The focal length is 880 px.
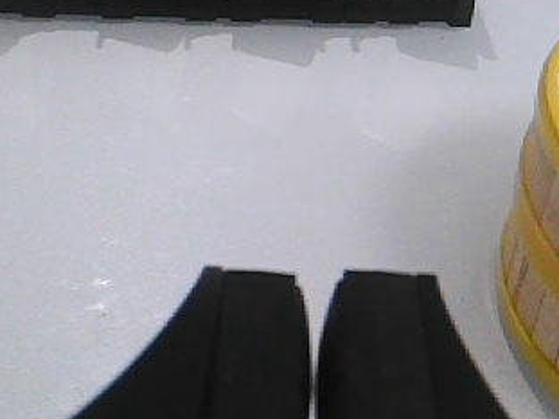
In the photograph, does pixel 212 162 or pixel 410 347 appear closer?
pixel 410 347

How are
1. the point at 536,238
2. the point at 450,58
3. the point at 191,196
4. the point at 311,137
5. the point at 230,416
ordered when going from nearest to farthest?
1. the point at 230,416
2. the point at 536,238
3. the point at 191,196
4. the point at 311,137
5. the point at 450,58

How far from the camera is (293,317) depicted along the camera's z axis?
0.340 ft

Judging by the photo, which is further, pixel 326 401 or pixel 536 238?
pixel 536 238

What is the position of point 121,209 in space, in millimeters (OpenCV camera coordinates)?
(-89, 0, 505)

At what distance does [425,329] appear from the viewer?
0.104 m

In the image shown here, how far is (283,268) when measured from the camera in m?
0.473

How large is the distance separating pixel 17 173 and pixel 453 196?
257 mm

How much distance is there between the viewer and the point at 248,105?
22.83 inches

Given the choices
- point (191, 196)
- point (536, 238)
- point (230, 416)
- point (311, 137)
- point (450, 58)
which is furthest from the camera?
point (450, 58)

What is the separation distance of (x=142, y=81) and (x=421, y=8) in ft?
0.707

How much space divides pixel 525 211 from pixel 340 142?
167 mm

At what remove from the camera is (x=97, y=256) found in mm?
478

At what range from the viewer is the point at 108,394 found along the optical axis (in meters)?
0.087

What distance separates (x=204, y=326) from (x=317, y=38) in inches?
21.92

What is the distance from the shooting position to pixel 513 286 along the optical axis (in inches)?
17.16

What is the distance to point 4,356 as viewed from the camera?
16.95 inches

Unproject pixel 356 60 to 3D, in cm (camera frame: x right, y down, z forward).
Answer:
(5.5, -10.7, 62.1)

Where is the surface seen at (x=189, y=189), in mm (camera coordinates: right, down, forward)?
(-52, -12, 518)

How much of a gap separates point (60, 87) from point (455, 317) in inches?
11.99

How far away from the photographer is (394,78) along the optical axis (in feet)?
1.988

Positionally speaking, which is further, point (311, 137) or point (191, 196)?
point (311, 137)
